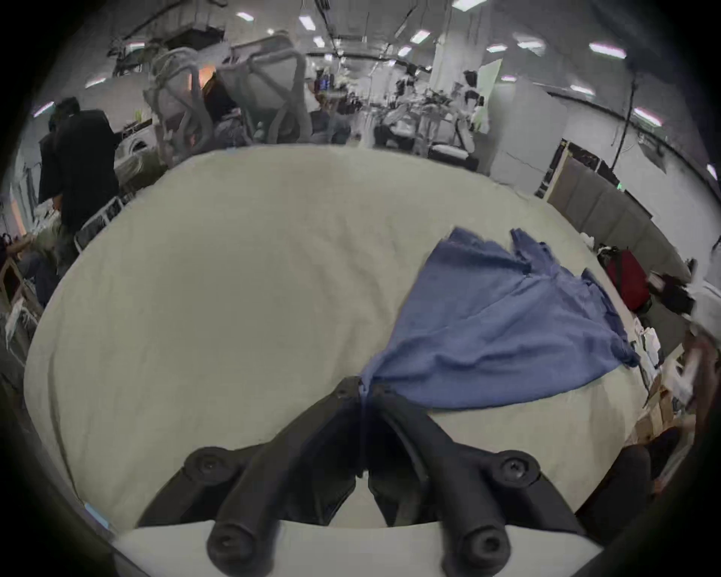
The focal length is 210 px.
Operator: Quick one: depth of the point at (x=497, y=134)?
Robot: I'd estimate 2.120m.
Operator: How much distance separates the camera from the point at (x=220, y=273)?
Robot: 0.246m from the camera.
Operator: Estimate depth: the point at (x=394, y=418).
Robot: Somewhere near 0.074m.
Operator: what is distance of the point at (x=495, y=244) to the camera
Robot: 0.356m from the camera.
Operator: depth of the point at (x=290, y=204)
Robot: Roughly 0.379m.
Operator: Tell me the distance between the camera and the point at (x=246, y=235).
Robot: 0.303m.
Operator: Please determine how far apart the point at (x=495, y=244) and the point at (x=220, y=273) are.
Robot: About 0.465m apart.
